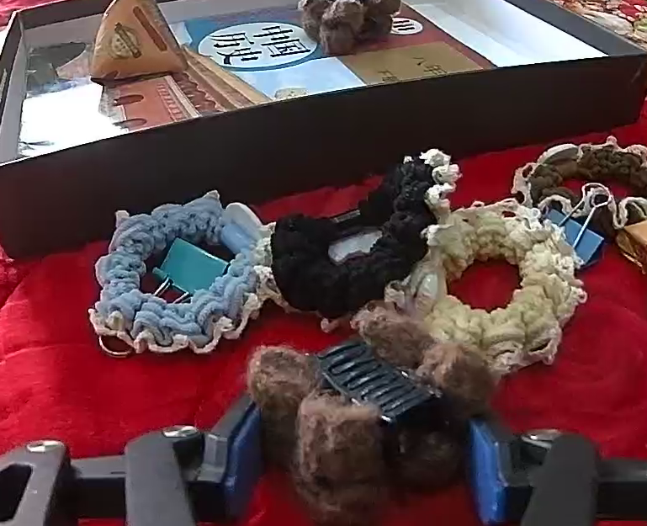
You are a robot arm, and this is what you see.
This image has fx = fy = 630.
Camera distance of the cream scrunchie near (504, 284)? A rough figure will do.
I'd estimate 20 cm.
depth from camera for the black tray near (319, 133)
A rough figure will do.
24 cm, roughly.
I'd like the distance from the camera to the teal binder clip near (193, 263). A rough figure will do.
It's 21 cm away.
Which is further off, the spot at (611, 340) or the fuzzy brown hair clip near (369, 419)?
It would be the spot at (611, 340).
